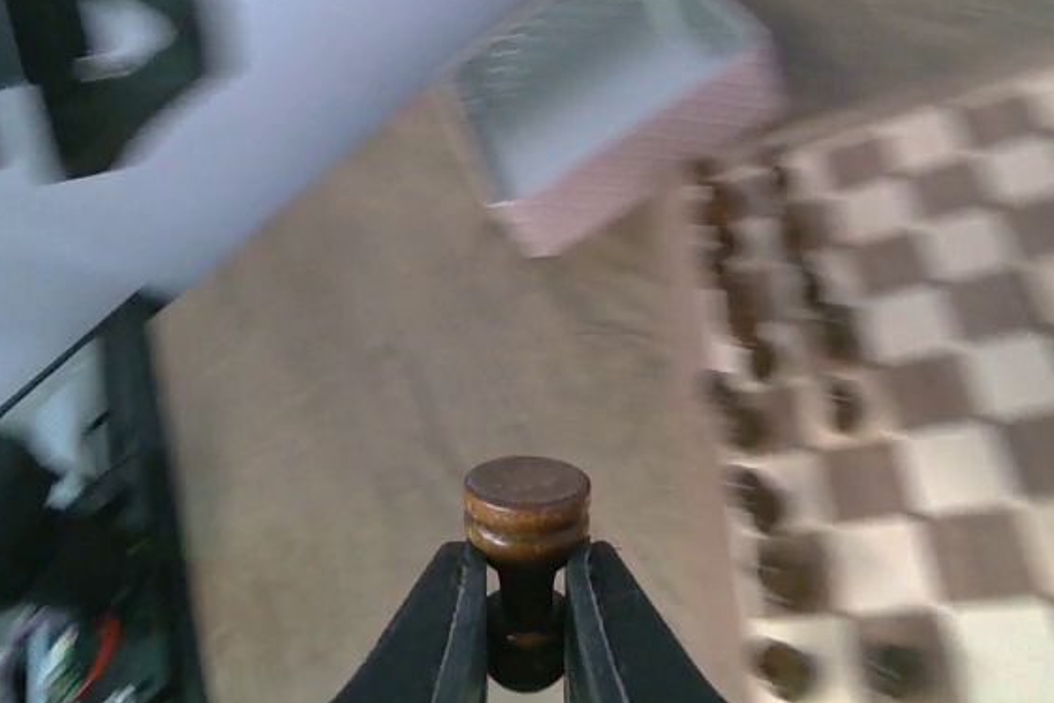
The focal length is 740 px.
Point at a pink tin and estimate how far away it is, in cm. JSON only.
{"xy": [632, 74], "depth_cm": 51.1}
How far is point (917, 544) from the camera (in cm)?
25.2
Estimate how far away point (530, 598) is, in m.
0.09
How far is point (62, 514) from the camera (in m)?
0.42
